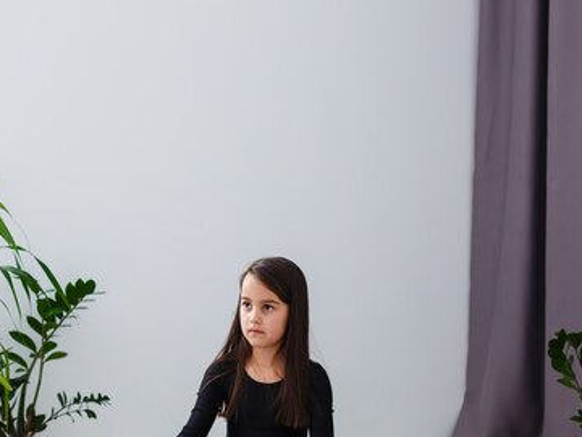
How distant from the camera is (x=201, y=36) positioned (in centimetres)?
349

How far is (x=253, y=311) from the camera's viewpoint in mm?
2458

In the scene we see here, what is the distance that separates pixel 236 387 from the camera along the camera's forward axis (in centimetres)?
247

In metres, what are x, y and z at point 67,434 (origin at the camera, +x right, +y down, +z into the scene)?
(-0.62, 0.60, 3.24)

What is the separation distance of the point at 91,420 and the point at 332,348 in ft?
2.55

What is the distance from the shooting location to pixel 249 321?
2453 mm

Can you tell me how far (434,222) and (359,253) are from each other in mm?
294

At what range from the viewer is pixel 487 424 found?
3.60 m

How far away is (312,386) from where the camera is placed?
2470 mm

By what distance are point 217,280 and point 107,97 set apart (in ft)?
2.02

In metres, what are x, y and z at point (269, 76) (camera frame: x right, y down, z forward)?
(-0.07, -0.43, 3.58)

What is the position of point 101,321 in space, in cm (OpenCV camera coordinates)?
(-53, 29, 331)

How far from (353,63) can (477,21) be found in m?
0.49

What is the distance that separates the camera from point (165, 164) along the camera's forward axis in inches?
135

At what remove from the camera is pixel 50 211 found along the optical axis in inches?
129

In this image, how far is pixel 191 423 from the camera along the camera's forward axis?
243 centimetres

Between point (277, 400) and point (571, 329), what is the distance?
1.30 m

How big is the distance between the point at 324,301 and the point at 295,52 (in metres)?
0.77
